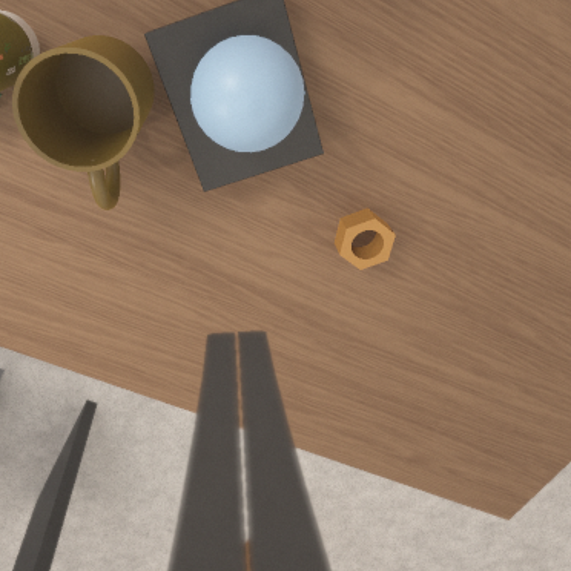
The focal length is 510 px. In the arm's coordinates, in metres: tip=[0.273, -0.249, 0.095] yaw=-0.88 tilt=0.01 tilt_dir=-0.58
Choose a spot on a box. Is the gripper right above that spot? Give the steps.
Box: at (180, 65)
Where the gripper would land: (223, 125)
Gap right in the image: about -0.026 m
Gap up in the image: about 0.024 m
Image right, in the arm's axes = (cos(yaw), sin(yaw)) = (cos(-0.88), sin(-0.88)) = (0.637, -0.771)
Image up, in the arm's axes = (-sin(yaw), cos(yaw)) = (0.771, 0.637)
Move = gap right * image right + gap up * image up = -0.026 * (0.637, -0.771) + 0.024 * (0.771, 0.637) = (0.002, 0.035) m
Goal = tip + move = (0.273, -0.249) + (0.002, 0.035) = (0.275, -0.214) m
Length of the move = sqrt(0.002^2 + 0.035^2) = 0.035 m
Lined up (within 0.02 m)? 0.035 >= 0.02, so no
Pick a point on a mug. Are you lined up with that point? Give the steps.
Mug: at (85, 108)
Where the gripper would land: (223, 125)
Gap right in the image: about -0.095 m
Gap up in the image: about -0.003 m
Image right, in the arm's axes = (cos(yaw), sin(yaw)) = (cos(-0.88), sin(-0.88)) = (0.637, -0.771)
Image up, in the arm's axes = (-sin(yaw), cos(yaw)) = (0.771, 0.637)
Move = gap right * image right + gap up * image up = -0.095 * (0.637, -0.771) + (-0.003) * (0.771, 0.637) = (-0.063, 0.071) m
Goal = tip + move = (0.273, -0.249) + (-0.063, 0.071) = (0.210, -0.178) m
Length of the move = sqrt((-0.063)^2 + 0.071^2) = 0.095 m
Lined up (within 0.02 m)? 0.095 >= 0.02, so no
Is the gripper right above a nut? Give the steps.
Nut: at (369, 250)
Where the gripper would land: (223, 125)
Gap right in the image: about 0.110 m
Gap up in the image: about -0.125 m
Image right, in the arm's axes = (cos(yaw), sin(yaw)) = (cos(-0.88), sin(-0.88)) = (0.637, -0.771)
Image up, in the arm's axes = (-sin(yaw), cos(yaw)) = (0.771, 0.637)
Move = gap right * image right + gap up * image up = 0.110 * (0.637, -0.771) + (-0.125) * (0.771, 0.637) = (-0.026, -0.164) m
Goal = tip + move = (0.273, -0.249) + (-0.026, -0.164) = (0.247, -0.413) m
Length of the move = sqrt((-0.026)^2 + (-0.164)^2) = 0.166 m
Lined up (within 0.02 m)? 0.166 >= 0.02, so no
